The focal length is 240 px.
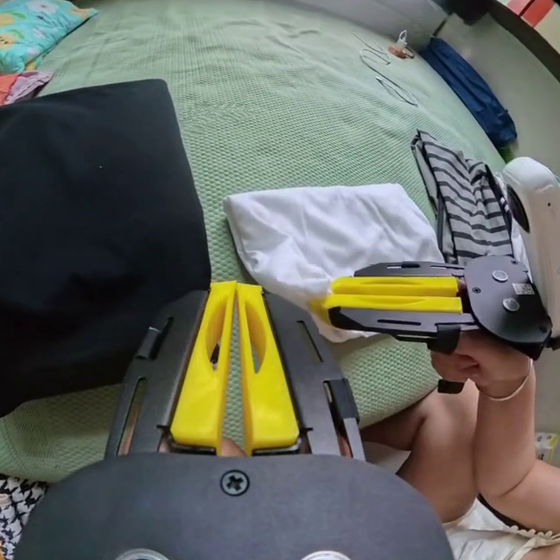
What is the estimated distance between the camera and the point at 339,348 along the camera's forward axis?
0.353m

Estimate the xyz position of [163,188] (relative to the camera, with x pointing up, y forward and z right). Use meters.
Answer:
(0.101, 0.232, -0.122)

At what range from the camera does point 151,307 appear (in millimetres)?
198

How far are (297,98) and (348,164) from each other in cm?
20.0

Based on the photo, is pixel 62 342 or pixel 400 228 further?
pixel 400 228

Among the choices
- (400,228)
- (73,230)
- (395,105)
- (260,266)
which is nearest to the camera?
(73,230)

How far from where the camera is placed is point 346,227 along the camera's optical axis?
0.387 metres

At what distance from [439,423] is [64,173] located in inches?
27.47

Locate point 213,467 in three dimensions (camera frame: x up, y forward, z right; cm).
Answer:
(-4.4, 4.5, -1.4)

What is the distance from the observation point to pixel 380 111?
22.47 inches

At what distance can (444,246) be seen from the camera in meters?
0.466

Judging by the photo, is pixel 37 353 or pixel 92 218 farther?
pixel 92 218

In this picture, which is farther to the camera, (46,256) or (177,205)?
(177,205)

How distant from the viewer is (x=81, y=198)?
0.189 m

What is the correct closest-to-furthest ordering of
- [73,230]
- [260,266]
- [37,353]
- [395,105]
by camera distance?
[37,353], [73,230], [260,266], [395,105]

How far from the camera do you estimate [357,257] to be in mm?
383

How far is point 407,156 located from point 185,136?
51.8 centimetres

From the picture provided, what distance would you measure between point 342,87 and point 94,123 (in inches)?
24.47

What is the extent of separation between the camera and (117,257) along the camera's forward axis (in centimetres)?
19.2

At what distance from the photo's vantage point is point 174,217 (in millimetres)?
227

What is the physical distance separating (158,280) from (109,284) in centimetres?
4.7

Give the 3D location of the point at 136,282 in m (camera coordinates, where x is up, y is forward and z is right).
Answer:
(0.000, 0.196, -0.130)

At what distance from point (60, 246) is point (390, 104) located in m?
0.875
